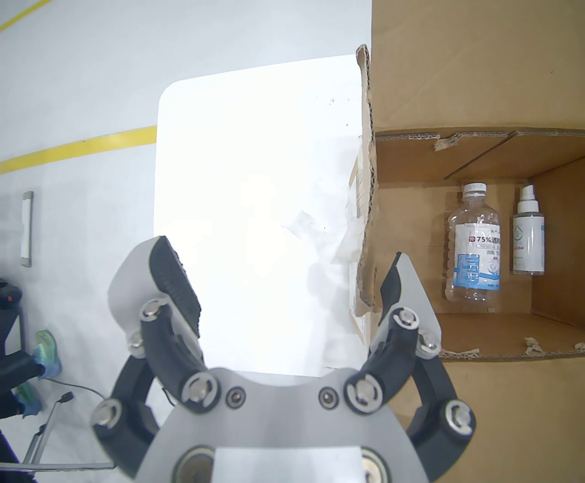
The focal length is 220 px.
Looking at this photo's reflection in a mirror, which side of the picture is the box @ (x=472, y=91) on, right or left?
[a] left
[b] right
[a] left
If the camera pans left, will the box @ (x=472, y=91) drift toward the middle of the frame?
[a] no
[b] yes
[a] no
